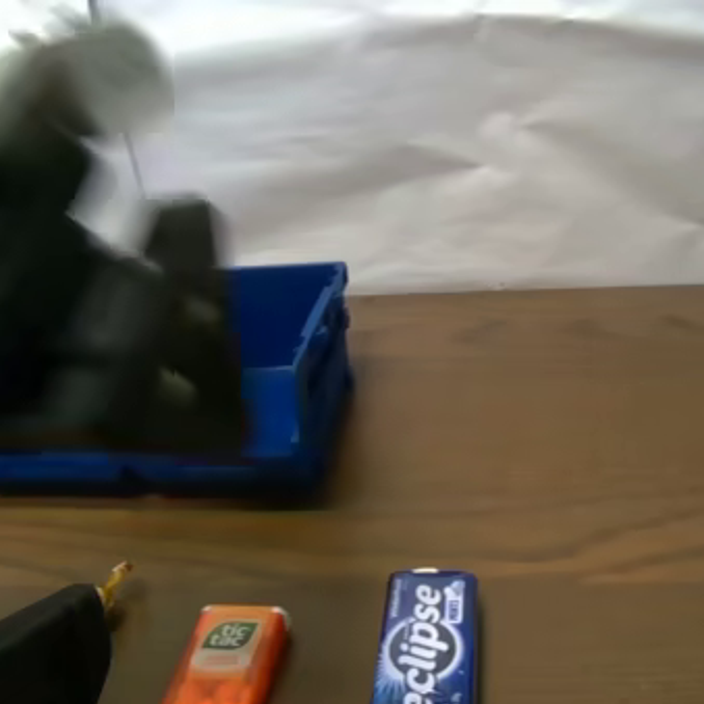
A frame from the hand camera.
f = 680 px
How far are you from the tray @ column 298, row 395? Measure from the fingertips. Around 26.2 cm
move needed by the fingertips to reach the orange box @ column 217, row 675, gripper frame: Left 8.8 cm, then down 15.3 cm, then forward 10.3 cm
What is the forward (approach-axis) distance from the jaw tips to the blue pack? Around 10.6 cm
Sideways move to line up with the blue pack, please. Left 0.7 cm
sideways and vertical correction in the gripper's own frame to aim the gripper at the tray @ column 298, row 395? Left 7.6 cm, then down 9.9 cm
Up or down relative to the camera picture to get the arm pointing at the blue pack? Down
